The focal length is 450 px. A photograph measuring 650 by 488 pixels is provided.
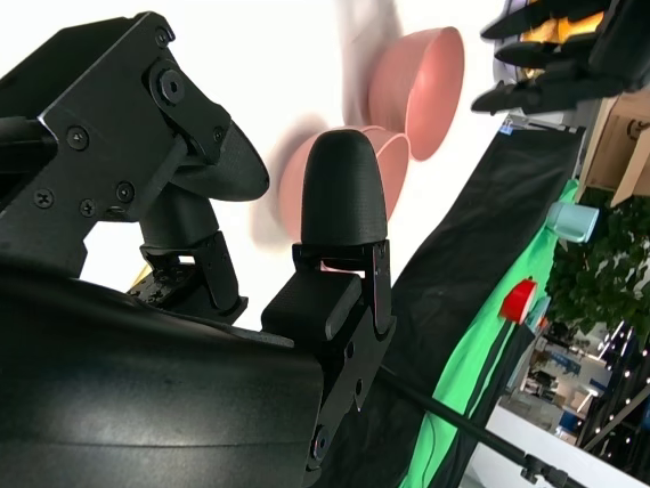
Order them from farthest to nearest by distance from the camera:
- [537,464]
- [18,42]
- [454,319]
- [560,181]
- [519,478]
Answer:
[519,478], [560,181], [454,319], [537,464], [18,42]

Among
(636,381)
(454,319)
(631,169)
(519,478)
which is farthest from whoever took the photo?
(636,381)

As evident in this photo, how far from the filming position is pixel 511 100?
0.331 m

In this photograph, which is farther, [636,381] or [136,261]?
[636,381]

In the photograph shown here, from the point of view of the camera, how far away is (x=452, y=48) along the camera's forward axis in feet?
1.415

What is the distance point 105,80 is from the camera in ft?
0.238

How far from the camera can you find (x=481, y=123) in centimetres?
72.8

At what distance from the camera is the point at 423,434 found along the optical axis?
0.811 m

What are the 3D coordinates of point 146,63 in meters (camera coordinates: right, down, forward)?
(-0.031, -0.032, 0.080)

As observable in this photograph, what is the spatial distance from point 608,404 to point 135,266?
5.971 meters

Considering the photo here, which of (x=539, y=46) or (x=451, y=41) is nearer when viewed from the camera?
(x=539, y=46)

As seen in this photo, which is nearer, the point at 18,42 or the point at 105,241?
the point at 18,42

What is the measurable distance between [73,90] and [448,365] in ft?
2.871

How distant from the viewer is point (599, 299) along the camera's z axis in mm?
3521

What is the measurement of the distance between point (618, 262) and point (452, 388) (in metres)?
3.445

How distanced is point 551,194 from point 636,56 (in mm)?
785

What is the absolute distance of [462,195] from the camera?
1.006m

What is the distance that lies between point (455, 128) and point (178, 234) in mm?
590

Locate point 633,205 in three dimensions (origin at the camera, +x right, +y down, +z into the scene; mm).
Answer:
(2480, -308, 3543)

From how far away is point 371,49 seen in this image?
0.405 m

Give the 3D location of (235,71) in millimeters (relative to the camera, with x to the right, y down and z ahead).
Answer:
(-57, -110, 290)

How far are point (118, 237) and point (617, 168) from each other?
2.093 metres

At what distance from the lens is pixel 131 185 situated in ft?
0.259
